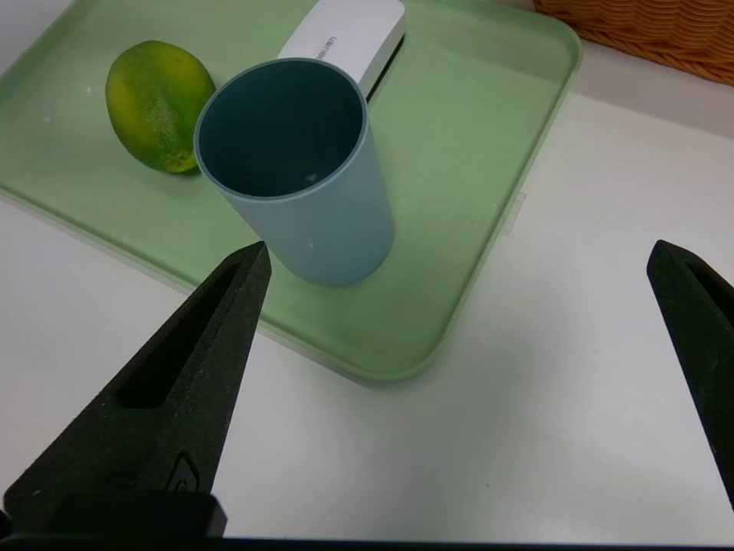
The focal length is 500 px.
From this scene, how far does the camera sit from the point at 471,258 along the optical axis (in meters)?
0.281

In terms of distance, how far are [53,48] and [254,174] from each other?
0.275 metres

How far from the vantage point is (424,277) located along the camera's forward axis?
0.281 meters

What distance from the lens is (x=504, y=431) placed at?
24.3cm

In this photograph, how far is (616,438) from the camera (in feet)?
0.758

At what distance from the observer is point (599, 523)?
21.9 centimetres

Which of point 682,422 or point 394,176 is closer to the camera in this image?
point 682,422

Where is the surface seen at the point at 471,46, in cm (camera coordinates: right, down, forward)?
(7.3, -16.0, 34.1)

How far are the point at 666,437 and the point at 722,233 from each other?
0.121 m

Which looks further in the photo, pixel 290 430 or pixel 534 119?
pixel 534 119

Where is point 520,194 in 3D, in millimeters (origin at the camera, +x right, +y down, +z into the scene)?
(93, -49, 293)

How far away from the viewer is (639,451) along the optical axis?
0.227 m

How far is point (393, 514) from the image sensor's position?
0.238 m

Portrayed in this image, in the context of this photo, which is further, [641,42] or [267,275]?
[641,42]

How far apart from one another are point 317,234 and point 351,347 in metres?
0.080

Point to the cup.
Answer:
(304,177)

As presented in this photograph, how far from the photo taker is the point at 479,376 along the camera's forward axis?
256 millimetres
